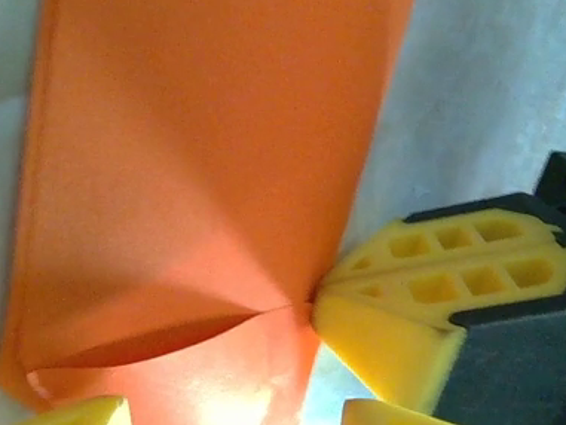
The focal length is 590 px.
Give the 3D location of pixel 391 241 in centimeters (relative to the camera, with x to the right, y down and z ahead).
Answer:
(3.0, 0.8, 16.7)

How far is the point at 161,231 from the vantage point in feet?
0.346

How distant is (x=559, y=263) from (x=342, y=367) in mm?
78

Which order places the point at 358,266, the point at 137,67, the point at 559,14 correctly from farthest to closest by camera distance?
the point at 559,14 → the point at 358,266 → the point at 137,67

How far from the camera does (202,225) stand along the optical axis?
115 mm

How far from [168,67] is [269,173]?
0.128ft

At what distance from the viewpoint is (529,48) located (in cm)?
25.8

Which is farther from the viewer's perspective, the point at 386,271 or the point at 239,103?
the point at 386,271

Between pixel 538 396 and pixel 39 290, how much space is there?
0.118m

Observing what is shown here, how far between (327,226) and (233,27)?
0.066 metres

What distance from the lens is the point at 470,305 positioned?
0.456 ft

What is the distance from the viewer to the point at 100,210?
93 millimetres

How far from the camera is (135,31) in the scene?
0.088m

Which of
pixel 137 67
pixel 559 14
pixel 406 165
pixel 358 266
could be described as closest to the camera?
pixel 137 67

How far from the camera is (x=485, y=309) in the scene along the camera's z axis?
13.6 cm

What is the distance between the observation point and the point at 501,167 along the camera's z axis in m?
0.277

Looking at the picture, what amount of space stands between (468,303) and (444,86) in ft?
0.273

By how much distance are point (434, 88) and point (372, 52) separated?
0.046 m

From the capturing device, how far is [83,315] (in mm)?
96

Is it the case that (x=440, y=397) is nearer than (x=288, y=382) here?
Yes

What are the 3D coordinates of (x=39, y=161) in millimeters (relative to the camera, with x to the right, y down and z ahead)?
(-35, -7, 81)

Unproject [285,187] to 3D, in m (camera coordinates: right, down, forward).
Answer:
(0.000, -0.006, 0.135)

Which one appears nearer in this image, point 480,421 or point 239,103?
point 239,103
